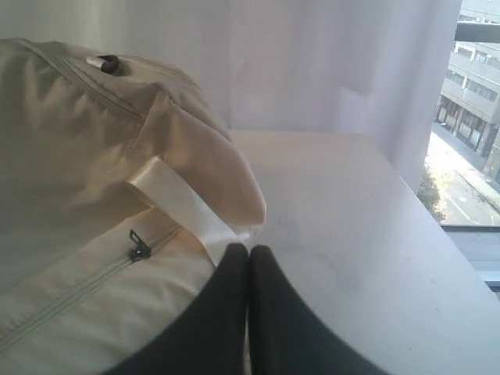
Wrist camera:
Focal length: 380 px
Could you tell me how far to the left or right the duffel bag at 87,156 is from the fingers?
153 millimeters to the left.
Current distance from fingertips to the pale strap at 183,205?
~222 millimeters.
camera to the duffel bag at 87,156 distance pls
~375 millimeters.
